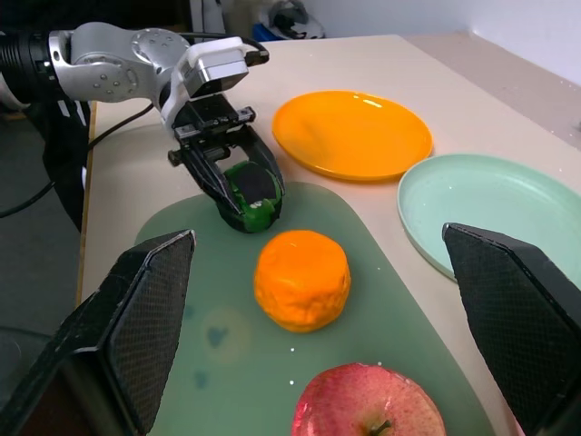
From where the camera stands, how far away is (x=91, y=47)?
29.0cm

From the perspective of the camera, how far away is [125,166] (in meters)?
0.385

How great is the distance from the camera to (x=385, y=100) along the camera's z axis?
1.590ft

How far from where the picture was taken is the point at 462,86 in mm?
591

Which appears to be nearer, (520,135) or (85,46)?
(85,46)

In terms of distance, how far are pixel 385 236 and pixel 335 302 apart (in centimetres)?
11.5

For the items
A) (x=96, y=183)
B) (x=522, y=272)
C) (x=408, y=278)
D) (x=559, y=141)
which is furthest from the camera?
(x=559, y=141)

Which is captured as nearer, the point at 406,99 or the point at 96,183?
the point at 96,183

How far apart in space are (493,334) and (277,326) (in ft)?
0.645

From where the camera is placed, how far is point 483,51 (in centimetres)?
72.7

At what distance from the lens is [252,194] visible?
29.1cm

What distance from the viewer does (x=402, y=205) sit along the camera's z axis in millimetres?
355

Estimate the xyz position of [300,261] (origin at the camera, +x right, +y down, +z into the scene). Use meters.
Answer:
(0.010, 0.029, 0.238)

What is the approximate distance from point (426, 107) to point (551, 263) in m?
0.512

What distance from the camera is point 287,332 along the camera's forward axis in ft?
0.842

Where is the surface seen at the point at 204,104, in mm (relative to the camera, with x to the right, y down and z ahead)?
(-66, -92, 291)

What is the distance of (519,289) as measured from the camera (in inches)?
2.73

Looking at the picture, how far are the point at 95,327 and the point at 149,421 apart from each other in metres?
0.026

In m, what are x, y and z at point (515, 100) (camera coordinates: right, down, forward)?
(0.365, -0.185, 0.562)

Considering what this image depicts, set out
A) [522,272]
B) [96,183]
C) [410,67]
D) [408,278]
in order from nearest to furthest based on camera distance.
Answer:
[522,272] < [408,278] < [96,183] < [410,67]

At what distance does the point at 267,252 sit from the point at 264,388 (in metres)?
0.088

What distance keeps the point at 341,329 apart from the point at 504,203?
0.765 ft

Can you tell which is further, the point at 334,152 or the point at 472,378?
the point at 334,152
